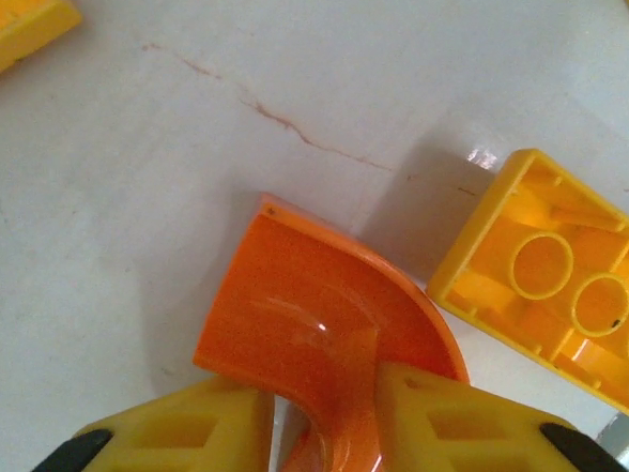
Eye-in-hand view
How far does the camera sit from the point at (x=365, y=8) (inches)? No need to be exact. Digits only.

3

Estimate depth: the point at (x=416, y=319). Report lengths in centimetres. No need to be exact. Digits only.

8

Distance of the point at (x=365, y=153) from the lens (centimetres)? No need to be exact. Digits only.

9

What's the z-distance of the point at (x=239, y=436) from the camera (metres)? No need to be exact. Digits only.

0.06

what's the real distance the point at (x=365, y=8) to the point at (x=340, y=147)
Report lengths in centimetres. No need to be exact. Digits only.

3

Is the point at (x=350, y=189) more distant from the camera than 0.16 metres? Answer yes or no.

No.

